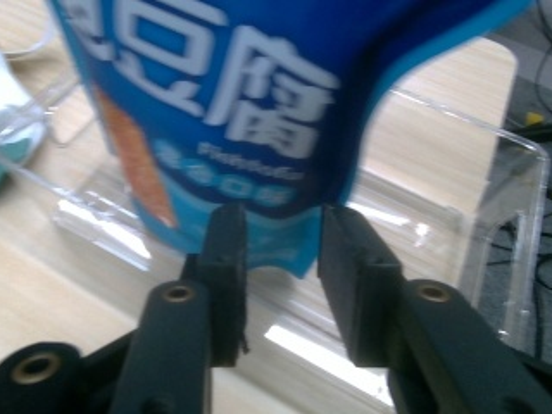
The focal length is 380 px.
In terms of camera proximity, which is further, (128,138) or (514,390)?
(128,138)

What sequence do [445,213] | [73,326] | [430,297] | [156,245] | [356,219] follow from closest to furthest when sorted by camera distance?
[430,297] < [356,219] < [73,326] < [156,245] < [445,213]

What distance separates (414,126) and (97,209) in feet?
0.855

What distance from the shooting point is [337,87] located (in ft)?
0.359

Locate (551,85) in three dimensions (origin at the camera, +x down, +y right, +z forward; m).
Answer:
(-0.424, 0.954, 1.376)

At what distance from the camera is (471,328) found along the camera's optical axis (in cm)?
6.4

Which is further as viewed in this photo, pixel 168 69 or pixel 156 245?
pixel 156 245

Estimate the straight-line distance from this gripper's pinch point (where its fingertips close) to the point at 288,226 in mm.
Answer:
55

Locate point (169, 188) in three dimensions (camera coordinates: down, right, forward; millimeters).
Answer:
(-8, -47, 161)

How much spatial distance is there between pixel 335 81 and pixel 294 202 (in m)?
0.057

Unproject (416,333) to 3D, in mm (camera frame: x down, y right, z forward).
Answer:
(22, 24, 66)

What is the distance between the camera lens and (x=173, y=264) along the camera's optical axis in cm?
23.7

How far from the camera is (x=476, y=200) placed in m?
0.299

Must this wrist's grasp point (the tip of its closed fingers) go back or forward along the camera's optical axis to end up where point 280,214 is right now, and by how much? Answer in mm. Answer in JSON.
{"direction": "forward", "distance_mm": 46}

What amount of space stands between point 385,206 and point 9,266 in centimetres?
25.7

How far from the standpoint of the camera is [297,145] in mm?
128

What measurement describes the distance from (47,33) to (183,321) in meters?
0.362

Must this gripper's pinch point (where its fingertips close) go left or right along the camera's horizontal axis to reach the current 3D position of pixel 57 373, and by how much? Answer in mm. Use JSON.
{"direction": "left", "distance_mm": 33}

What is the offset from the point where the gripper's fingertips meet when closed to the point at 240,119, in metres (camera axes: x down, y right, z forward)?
(-0.037, -0.012, 0.009)

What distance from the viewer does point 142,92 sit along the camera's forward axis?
123mm

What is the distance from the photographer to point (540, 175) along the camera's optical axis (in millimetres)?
227

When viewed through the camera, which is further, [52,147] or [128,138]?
[52,147]

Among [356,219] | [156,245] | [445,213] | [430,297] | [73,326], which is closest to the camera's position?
[430,297]

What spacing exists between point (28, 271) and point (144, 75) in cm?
17.2

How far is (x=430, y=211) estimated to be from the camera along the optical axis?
0.288 meters

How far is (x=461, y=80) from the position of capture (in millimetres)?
361

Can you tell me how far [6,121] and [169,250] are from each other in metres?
0.145
